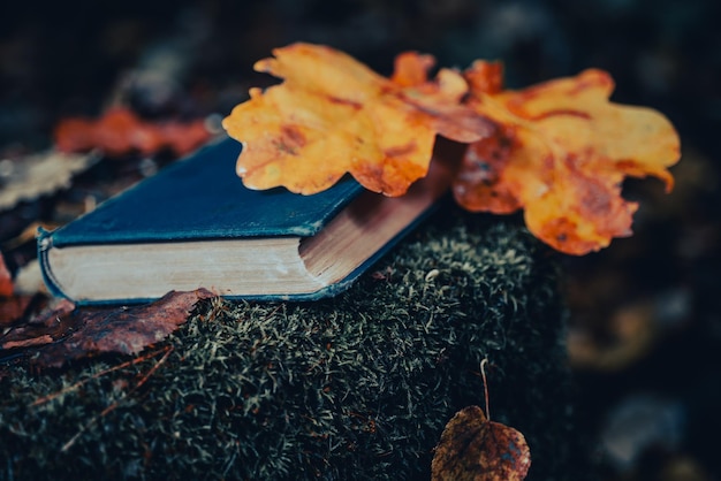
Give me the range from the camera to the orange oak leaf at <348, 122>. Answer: 0.474 meters.
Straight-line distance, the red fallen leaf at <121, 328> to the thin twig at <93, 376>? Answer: 0.024 meters.
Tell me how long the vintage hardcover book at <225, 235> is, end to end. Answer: 0.172 meters.
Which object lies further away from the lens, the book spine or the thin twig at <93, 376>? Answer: The book spine.
